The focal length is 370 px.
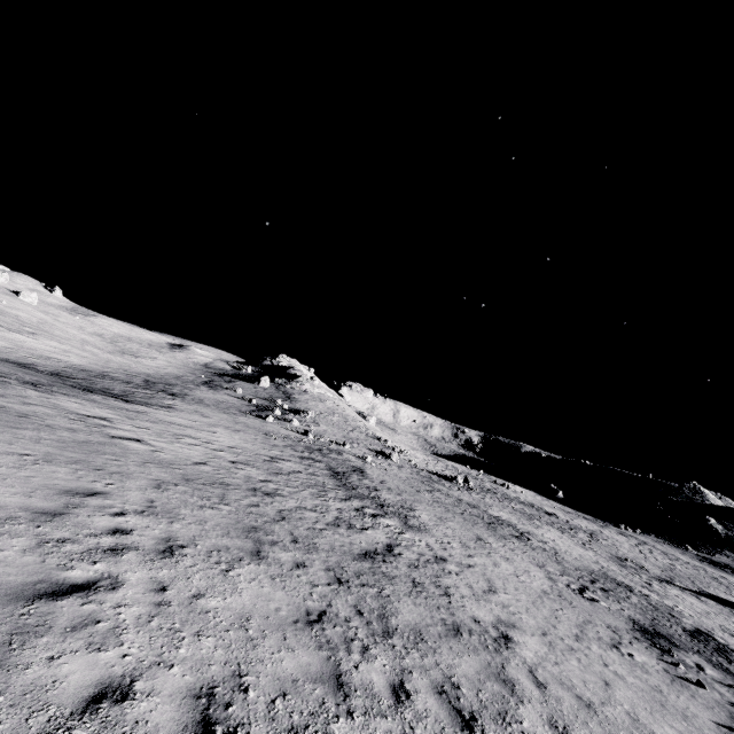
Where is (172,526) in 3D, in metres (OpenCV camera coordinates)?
(-4.44, 3.66, 8.39)

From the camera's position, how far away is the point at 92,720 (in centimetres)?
338

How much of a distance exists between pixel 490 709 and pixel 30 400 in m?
18.5

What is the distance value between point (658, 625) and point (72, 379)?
44086 millimetres

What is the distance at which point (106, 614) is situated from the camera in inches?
190

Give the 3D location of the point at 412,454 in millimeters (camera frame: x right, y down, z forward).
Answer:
(9258, 17930, 75000)

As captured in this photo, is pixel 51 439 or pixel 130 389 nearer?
pixel 51 439

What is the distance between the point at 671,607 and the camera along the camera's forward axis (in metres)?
22.3

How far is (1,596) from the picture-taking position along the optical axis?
441cm

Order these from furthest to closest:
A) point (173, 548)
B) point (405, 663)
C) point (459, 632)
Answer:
point (459, 632)
point (173, 548)
point (405, 663)

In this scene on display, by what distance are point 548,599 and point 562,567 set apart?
9.56 m

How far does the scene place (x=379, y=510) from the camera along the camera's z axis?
2019 cm

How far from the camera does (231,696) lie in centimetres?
430

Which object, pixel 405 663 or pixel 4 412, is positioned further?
pixel 4 412

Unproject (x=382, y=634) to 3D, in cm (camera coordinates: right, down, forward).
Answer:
(31, 539, 739)

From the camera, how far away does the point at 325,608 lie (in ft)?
24.7

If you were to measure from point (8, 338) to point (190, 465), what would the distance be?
148ft

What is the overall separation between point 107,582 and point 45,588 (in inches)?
31.7

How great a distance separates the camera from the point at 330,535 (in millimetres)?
12797

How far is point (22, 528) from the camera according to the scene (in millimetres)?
5980

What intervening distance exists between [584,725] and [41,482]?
12.0 metres

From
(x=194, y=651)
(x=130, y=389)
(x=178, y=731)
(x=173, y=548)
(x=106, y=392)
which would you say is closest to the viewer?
(x=178, y=731)

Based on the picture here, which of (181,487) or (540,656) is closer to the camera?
(540,656)
